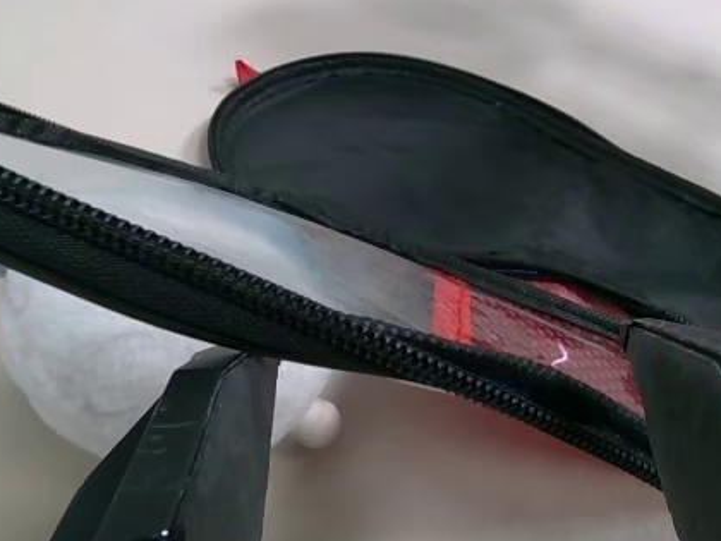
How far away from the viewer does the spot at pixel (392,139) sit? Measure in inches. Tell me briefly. Looks like 12 in.
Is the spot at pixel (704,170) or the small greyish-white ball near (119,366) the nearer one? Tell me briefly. I'd say the small greyish-white ball near (119,366).
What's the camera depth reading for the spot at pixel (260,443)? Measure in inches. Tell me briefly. About 4 in from the camera.
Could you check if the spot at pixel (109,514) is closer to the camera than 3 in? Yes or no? yes
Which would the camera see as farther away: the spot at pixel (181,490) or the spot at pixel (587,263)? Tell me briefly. The spot at pixel (587,263) lies farther out.
